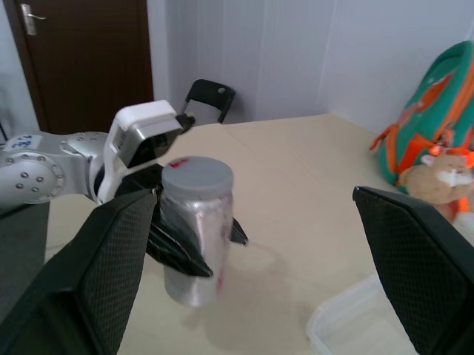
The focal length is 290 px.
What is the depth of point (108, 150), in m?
0.212
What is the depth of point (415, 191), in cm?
41.9
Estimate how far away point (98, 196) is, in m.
0.247
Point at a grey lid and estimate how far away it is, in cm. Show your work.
Pixel: (189, 177)
Edges: (161, 178), (232, 178)
Size in pixels = 232 − 161 = 71 px
Actual size ≈ 4.4 cm
Depth = focal length × actual size / size in pixels = 290 × 4.4 / 71 = 18.0 cm
